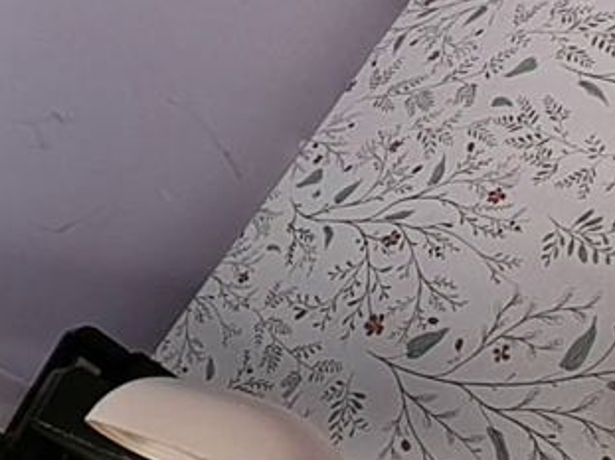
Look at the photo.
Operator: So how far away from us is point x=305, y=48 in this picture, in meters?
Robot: About 0.761m.
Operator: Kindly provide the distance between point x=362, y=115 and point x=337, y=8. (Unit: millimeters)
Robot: About 194mm.
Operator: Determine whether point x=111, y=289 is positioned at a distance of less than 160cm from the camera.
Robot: Yes.
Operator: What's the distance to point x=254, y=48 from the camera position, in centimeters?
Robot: About 72.6cm.
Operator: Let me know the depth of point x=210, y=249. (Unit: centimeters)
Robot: About 74.3cm.
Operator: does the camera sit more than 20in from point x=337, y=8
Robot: Yes.
